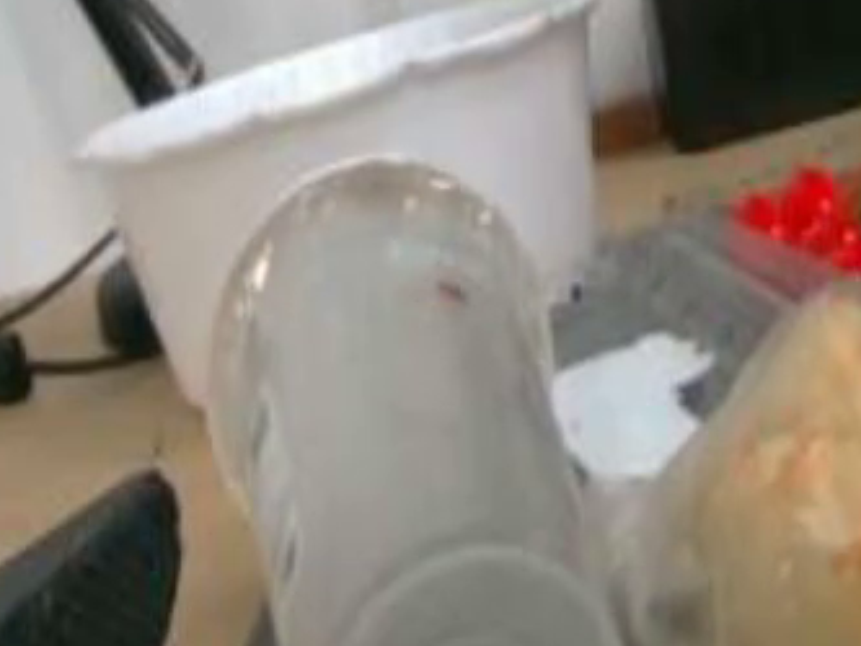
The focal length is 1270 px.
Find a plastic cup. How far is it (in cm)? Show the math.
Position in the image: (391, 456)
Edge pixels: (264, 572), (581, 499)
Size in the image = √((581 − 264)² + (572 − 499)²) = 325 px
Real size ≈ 5.9 cm
Depth = focal length × real size / size in the image = 1270 × 5.9 / 325 = 23.1 cm
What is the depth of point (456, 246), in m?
0.289
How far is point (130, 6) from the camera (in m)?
0.675
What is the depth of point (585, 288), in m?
0.505
